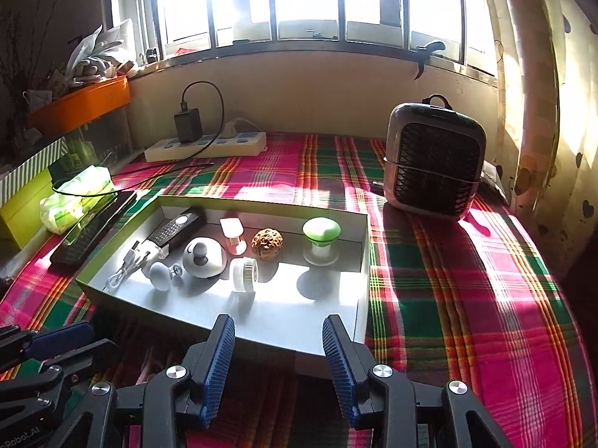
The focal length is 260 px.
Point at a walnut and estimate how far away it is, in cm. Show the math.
Position in the image: (267, 244)
Endpoints: (254, 237), (279, 251)
Apparent size = √((279 − 254)² + (251 − 237)²) = 29 px
True size ≈ 2.6 cm
Depth = focal length × true size ÷ apparent size = 260 × 2.6 ÷ 29 = 23.3 cm
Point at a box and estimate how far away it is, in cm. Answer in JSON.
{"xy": [279, 320], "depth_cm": 19.5}
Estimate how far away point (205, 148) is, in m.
0.450
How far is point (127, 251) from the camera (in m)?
0.252
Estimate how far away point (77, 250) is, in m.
0.265
